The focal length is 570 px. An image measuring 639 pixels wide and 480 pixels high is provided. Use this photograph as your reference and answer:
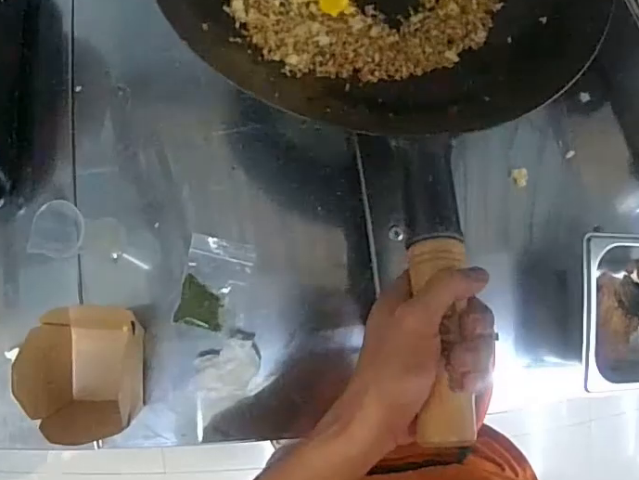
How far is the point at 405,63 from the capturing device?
0.475 m

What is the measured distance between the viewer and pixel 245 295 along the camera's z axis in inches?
23.74

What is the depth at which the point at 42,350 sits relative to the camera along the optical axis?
1.651 ft

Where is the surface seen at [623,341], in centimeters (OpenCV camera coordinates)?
(35.4, 11.1, 58.3)

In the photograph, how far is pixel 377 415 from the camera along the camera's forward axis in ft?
1.030

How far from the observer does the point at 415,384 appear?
1.028 feet

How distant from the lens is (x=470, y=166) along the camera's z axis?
678mm

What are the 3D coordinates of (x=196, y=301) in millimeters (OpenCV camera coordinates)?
(-131, 65, 597)

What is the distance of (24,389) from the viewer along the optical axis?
481mm

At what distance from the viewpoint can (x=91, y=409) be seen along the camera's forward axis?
57.3 centimetres

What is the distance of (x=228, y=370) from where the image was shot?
56.5cm
